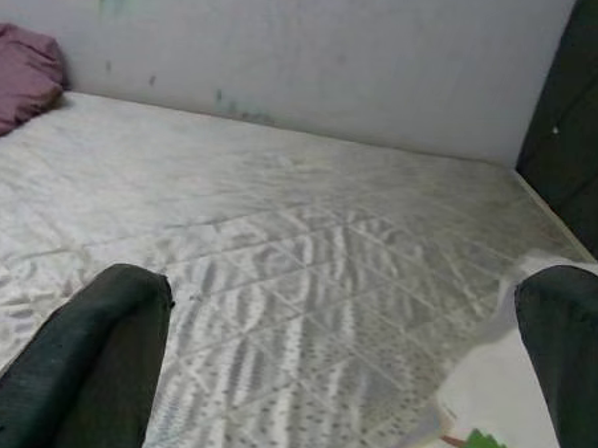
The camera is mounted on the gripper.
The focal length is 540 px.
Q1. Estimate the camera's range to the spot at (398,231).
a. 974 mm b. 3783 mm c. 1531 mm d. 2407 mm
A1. a

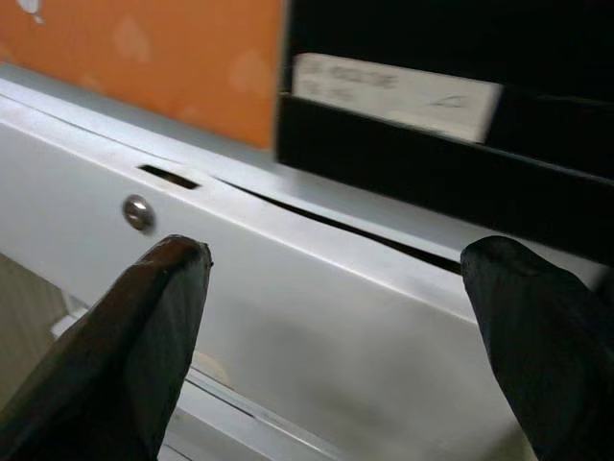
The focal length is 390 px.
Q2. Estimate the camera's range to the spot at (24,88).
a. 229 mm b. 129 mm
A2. a

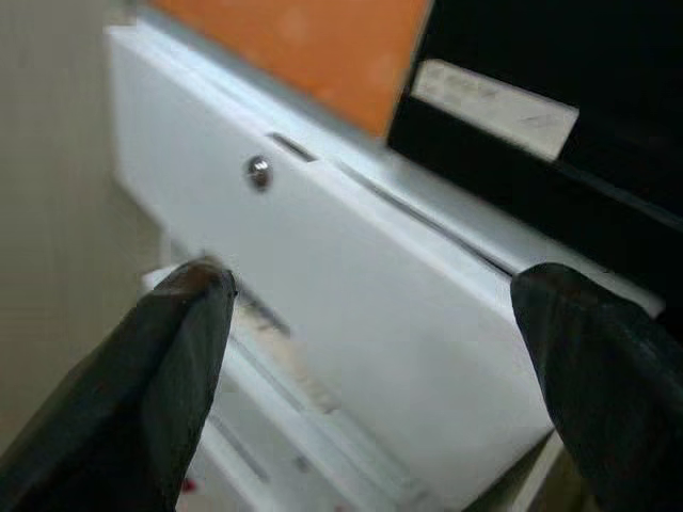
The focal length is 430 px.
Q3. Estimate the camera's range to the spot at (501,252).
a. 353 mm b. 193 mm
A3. b

